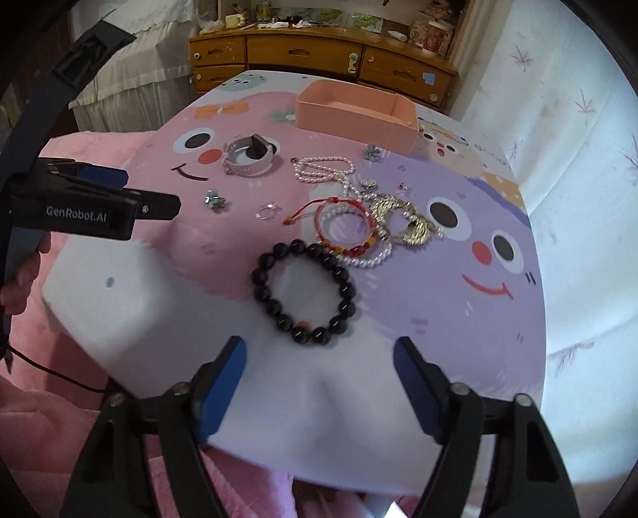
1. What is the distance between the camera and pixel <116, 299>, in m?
About 0.18 m
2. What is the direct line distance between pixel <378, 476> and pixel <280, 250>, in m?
About 0.21 m
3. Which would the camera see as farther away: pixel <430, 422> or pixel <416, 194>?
Pixel <416, 194>
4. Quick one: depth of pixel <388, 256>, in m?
About 0.23 m
